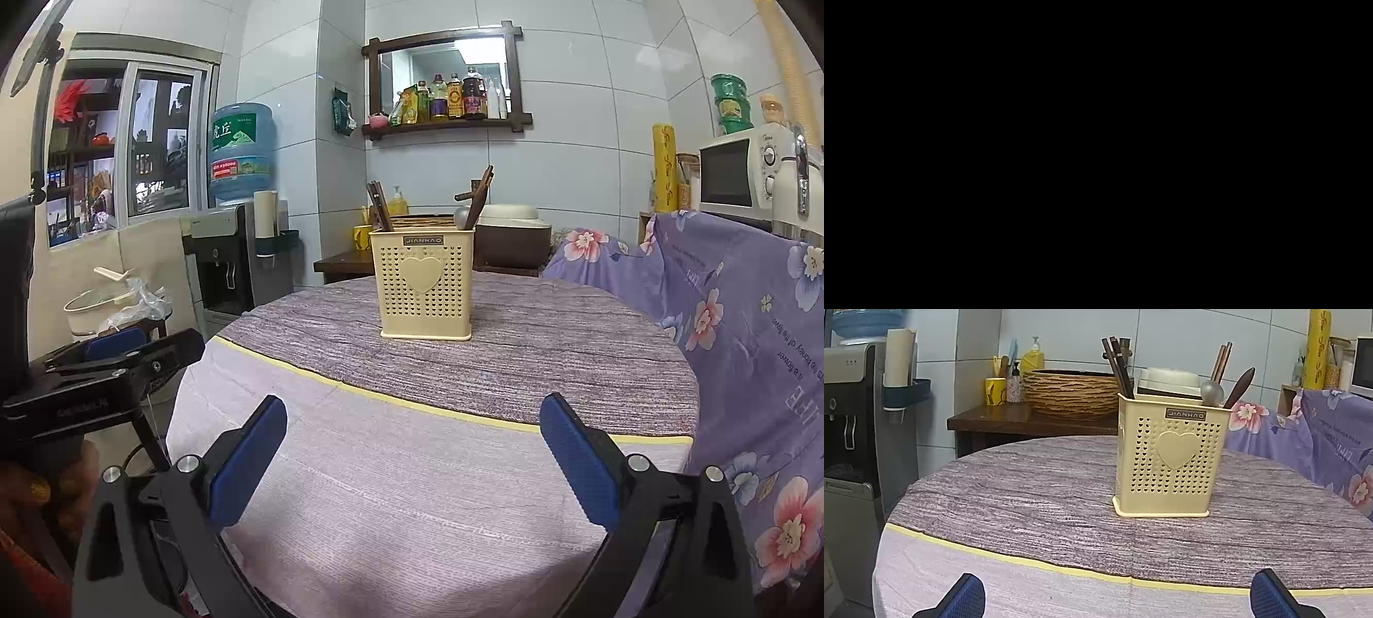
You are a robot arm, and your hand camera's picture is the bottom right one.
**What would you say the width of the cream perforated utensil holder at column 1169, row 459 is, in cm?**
~13.8 centimetres

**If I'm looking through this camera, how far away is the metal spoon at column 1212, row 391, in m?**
~0.434 metres

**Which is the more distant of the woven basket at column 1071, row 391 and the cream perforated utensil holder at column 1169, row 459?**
the woven basket

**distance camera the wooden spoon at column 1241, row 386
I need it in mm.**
~390 millimetres

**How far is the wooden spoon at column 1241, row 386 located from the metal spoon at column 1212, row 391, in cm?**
~5.2 centimetres

